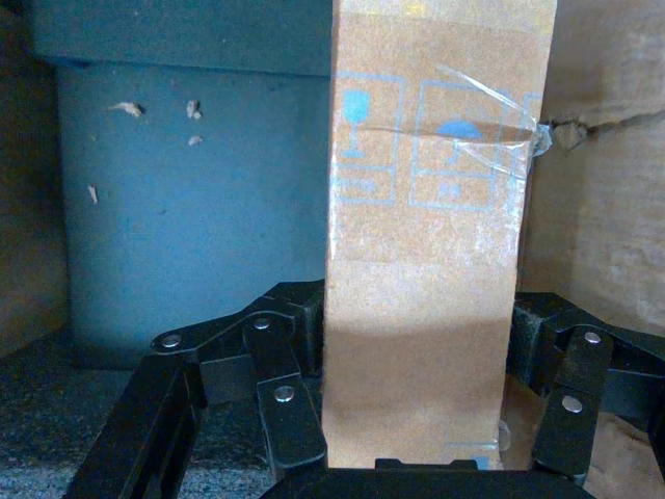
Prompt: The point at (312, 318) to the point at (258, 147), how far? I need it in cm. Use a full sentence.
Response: Taking depth into account, the point at (312, 318) and the point at (258, 147) are 14.6 cm apart.

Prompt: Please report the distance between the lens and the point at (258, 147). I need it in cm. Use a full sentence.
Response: The range from the camera to the point at (258, 147) is 24.7 cm.

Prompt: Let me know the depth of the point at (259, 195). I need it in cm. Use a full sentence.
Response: Along the camera's viewing axis, the point at (259, 195) is 25.3 cm out.

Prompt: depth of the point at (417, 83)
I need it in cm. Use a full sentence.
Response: Seen from the camera, the point at (417, 83) lies at a depth of 11.4 cm.

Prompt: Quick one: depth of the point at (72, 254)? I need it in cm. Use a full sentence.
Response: By my estimate, the point at (72, 254) is 26.8 cm from the camera.

